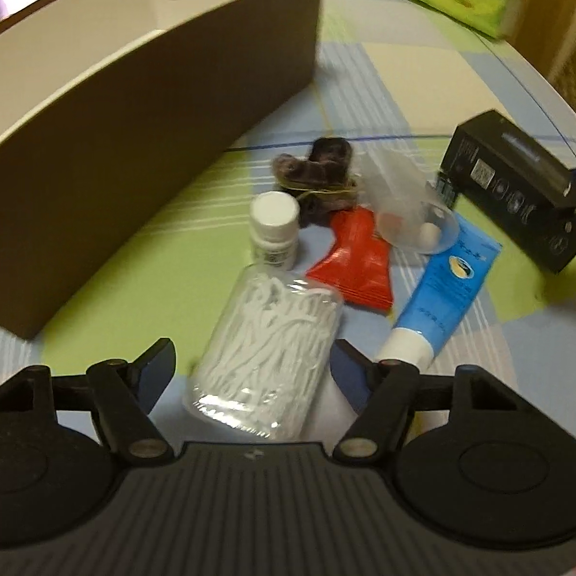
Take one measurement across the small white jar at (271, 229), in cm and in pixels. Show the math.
Actual size ≈ 2.6 cm
Opposite edges: (250, 229), (298, 230)
Size in pixels = √((298 − 250)² + (230 − 229)²) = 48 px
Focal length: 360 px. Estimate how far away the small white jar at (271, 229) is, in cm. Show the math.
Depth = focal length × actual size ÷ size in pixels = 360 × 2.6 ÷ 48 = 19.5 cm
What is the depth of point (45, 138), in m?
0.14
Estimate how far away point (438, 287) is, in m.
0.18
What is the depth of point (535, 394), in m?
0.16
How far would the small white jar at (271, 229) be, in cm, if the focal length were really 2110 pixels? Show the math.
Depth = focal length × actual size ÷ size in pixels = 2110 × 2.6 ÷ 48 = 114.3 cm
